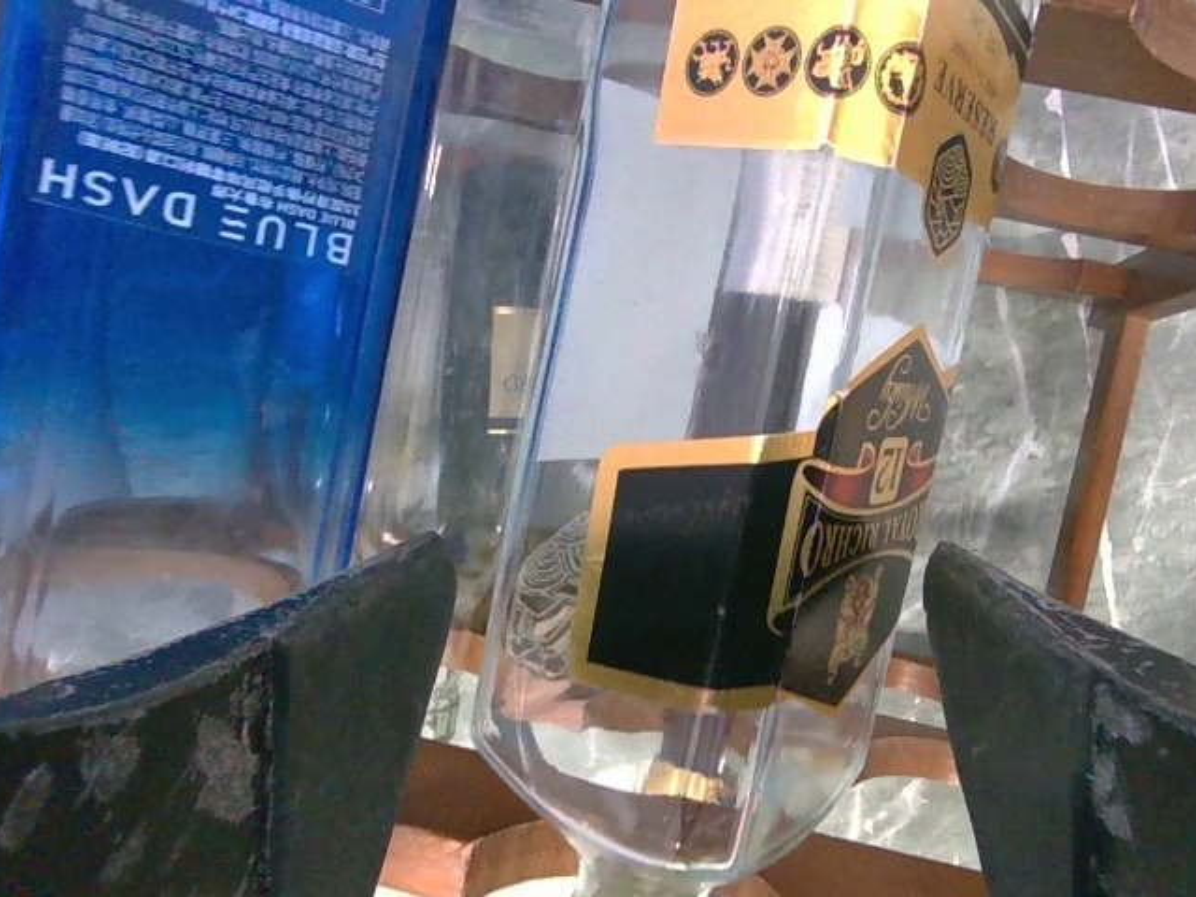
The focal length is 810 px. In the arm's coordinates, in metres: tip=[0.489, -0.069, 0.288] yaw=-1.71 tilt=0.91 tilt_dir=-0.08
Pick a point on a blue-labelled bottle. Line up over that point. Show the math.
Blue-labelled bottle: at (202, 129)
Spot straight below the gripper: (688, 548)
Error right in the image ≈ -0.074 m
Error up in the image ≈ 0.066 m
Image right, in the arm's axes = (cos(yaw), sin(yaw)) = (cos(-1.71), sin(-1.71)) = (-0.139, -0.990)
Image up, in the arm's axes = (-sin(yaw), cos(yaw)) = (0.990, -0.139)
Move = error right × image right + error up × image up = -0.074 × (-0.139, -0.990) + 0.066 × (0.990, -0.139) = (0.076, 0.064) m
Target = tip + move = (0.489, -0.069) + (0.076, 0.064) = (0.565, -0.005) m
Length of the move = √(0.076² + 0.064²) = 0.099 m
Lined up before moving (within 0.02 m)? 0.099 ≥ 0.02, so no
